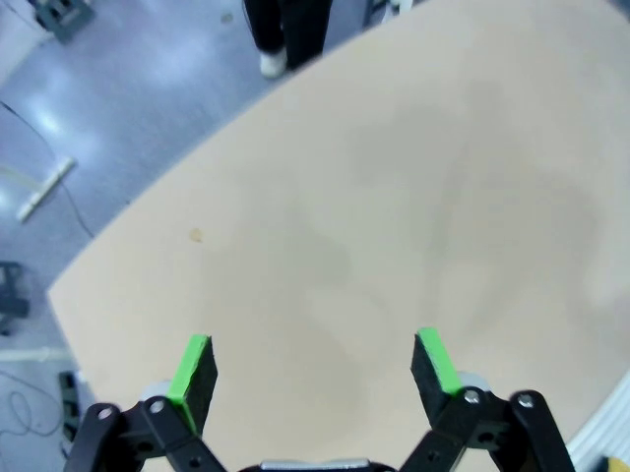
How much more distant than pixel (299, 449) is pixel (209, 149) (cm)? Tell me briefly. About 9.0 centimeters further away.
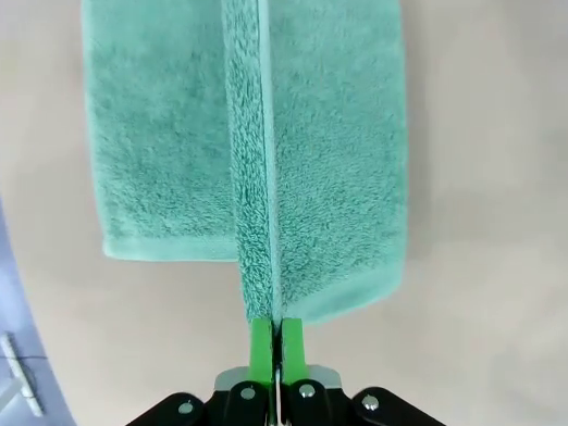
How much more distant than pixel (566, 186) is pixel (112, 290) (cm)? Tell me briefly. About 5.5 centimeters further away.
